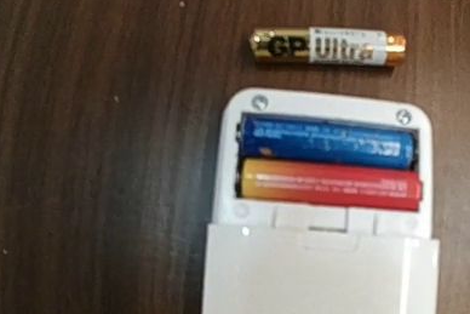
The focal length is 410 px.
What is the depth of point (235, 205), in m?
0.092
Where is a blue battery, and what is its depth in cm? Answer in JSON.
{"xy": [267, 137], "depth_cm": 9.4}
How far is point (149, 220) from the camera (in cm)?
10.6
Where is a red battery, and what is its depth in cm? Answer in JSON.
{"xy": [317, 183], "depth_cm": 9.3}
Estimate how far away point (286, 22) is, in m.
0.114
